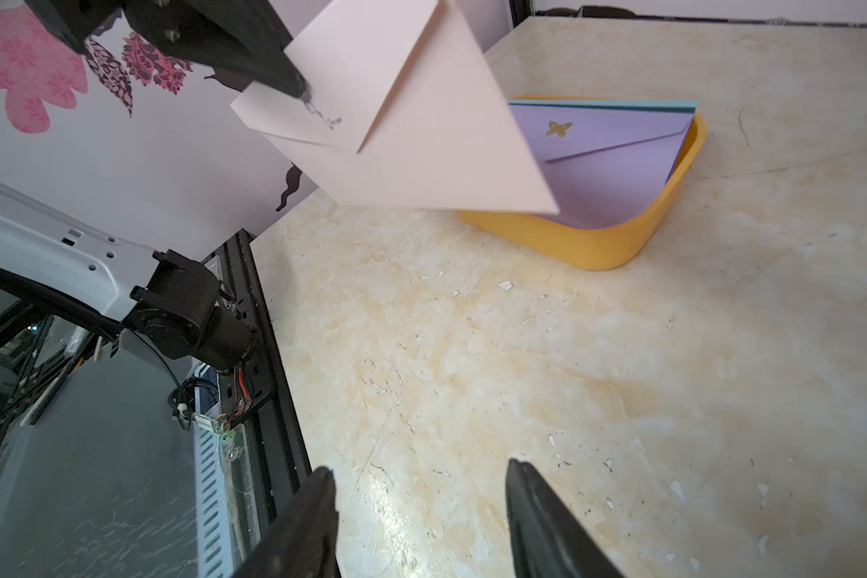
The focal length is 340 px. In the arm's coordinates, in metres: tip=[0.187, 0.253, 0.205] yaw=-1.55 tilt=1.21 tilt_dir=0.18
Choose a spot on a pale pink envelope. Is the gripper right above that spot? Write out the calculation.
Pale pink envelope: pixel (420, 157)
Going straight down, the gripper lands at: (533, 553)
Error right in the picture ≈ 0.003 m
Error up in the picture ≈ 0.140 m
Picture right, in the arm's axes = (cos(yaw), sin(yaw)) = (cos(-1.55), sin(-1.55)) = (0.021, -1.000)
Picture up, in the arm's axes = (-sin(yaw), cos(yaw)) = (1.000, 0.021)
Move = error right × picture right + error up × picture up = 0.003 × (0.021, -1.000) + 0.140 × (1.000, 0.021) = (0.140, 0.000) m
Goal = tip + move = (0.187, 0.253) + (0.140, 0.000) = (0.327, 0.253) m
Distance to move = √(0.140² + 0.000²) = 0.140 m
Lined up (within 0.02 m)? 0.140 ≥ 0.02, so no
